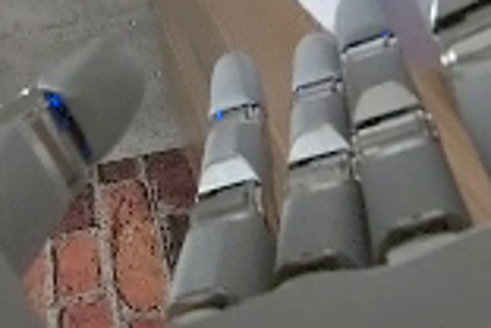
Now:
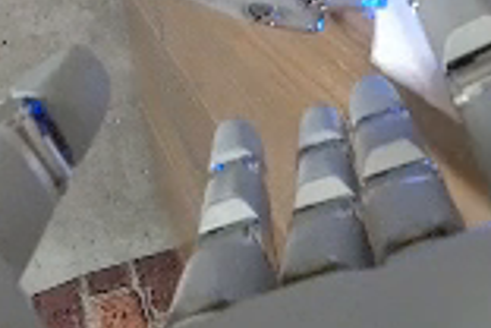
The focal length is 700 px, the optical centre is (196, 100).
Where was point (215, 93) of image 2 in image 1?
out of view
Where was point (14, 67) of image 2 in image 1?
out of view
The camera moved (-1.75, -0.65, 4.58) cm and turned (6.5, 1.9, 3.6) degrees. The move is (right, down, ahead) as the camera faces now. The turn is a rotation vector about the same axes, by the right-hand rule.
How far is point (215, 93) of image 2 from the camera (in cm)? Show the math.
Match in image 1: out of view, so can't triangulate
Depth ≈ 51.5 cm
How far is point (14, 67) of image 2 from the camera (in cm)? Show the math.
Match in image 1: out of view, so can't triangulate
Depth ≈ 87.8 cm
